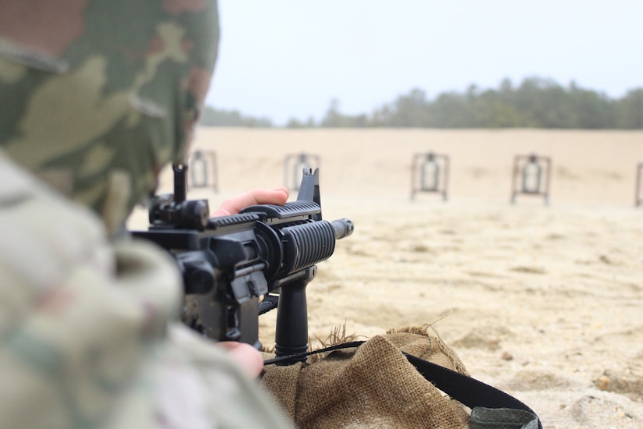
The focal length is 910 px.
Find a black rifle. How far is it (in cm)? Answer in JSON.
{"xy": [246, 261], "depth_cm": 134.1}
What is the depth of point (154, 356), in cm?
89.4
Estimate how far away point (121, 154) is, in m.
0.997
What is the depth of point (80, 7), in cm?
97.1
